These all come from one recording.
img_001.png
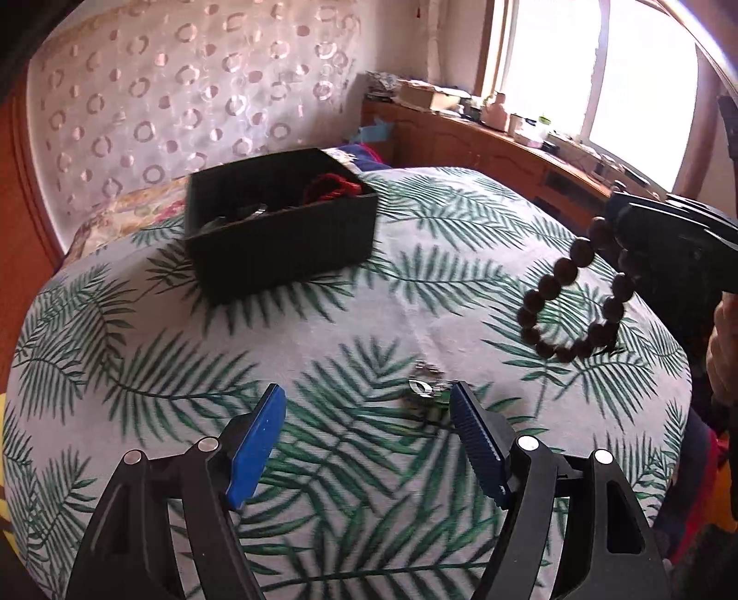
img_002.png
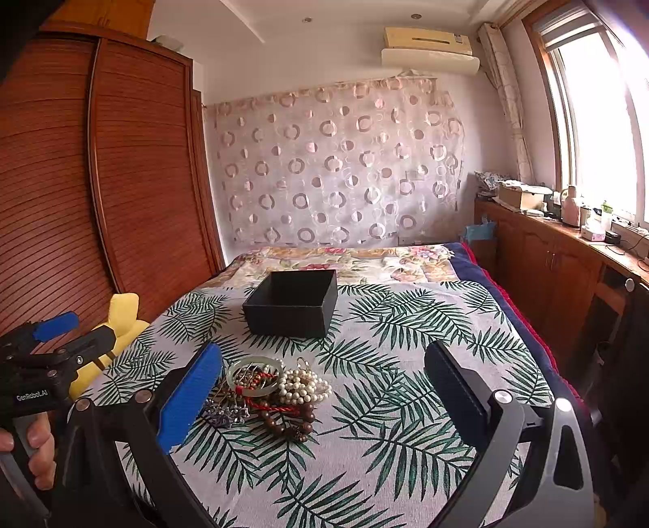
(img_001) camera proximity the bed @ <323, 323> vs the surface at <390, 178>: the bed @ <323, 323>
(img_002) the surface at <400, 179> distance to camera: 197.3 centimeters
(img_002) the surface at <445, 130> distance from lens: 170.7 centimeters
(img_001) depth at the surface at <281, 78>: 133.0 centimeters
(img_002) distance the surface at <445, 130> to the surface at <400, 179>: 63.1 centimeters
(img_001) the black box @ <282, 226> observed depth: 15.5 centimeters
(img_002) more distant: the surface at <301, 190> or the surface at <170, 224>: the surface at <301, 190>
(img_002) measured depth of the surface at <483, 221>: 172.9 centimeters
